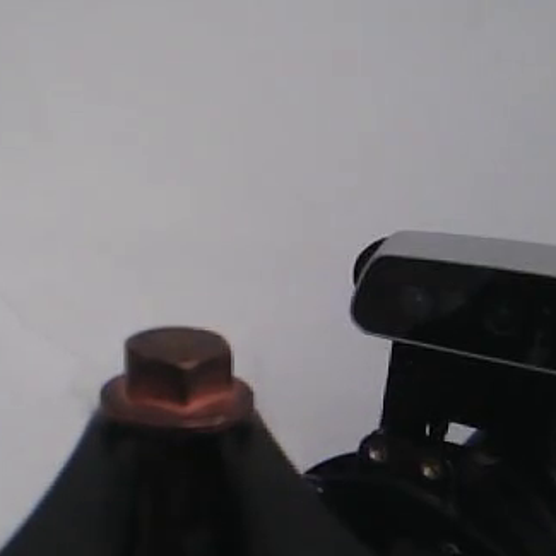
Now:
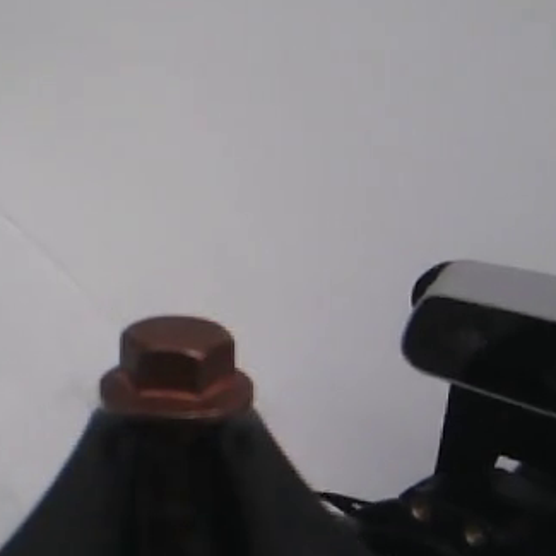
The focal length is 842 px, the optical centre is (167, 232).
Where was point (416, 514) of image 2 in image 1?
moved
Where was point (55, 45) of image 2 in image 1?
out of view
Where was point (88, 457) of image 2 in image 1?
on the gripper
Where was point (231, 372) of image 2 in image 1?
on the gripper
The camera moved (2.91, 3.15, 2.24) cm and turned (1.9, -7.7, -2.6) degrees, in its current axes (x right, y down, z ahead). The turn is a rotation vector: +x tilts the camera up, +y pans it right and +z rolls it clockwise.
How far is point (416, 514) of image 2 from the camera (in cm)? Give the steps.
Same point in image 1: it moved, so can't triangulate
Depth by eye ≈ 18.4 cm
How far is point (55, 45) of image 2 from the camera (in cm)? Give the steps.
Same point in image 1: out of view, so can't triangulate
Depth by eye ≈ 64.1 cm
